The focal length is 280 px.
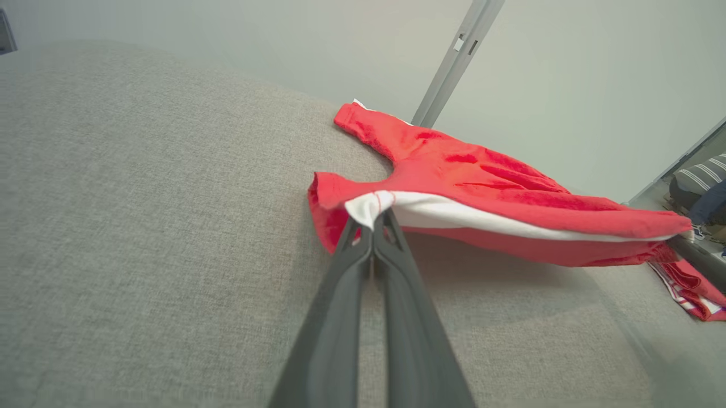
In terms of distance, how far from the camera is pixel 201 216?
174 millimetres

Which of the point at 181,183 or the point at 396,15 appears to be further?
the point at 396,15

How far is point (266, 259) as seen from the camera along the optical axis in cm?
17.0

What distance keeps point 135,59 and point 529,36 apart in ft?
2.47

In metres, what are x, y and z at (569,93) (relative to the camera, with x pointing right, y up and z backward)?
(0.551, 0.277, -0.723)

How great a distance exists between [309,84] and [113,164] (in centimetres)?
53.0

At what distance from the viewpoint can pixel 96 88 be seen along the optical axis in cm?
22.8

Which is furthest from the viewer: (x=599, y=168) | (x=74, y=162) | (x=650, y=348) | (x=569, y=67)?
(x=599, y=168)

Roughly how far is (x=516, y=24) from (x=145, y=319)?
0.80m

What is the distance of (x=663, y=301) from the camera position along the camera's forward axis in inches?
12.31

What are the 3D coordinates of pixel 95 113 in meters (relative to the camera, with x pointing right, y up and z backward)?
(-0.211, 0.065, -0.206)

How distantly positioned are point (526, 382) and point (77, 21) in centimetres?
89.1

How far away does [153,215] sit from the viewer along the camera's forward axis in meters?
0.16

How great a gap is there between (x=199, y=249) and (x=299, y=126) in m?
0.17

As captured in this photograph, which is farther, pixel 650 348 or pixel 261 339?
pixel 650 348

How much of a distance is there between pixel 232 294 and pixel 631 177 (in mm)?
1305

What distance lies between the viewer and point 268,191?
20.9cm

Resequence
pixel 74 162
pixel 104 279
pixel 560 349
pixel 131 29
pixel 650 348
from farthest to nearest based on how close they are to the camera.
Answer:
pixel 131 29, pixel 650 348, pixel 560 349, pixel 74 162, pixel 104 279

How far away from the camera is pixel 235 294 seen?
0.490 feet

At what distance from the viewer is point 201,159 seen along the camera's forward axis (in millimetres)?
208

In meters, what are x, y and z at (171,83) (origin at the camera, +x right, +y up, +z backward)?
(-0.195, 0.114, -0.271)

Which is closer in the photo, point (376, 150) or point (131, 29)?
point (376, 150)

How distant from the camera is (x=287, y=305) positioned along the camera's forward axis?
0.16m
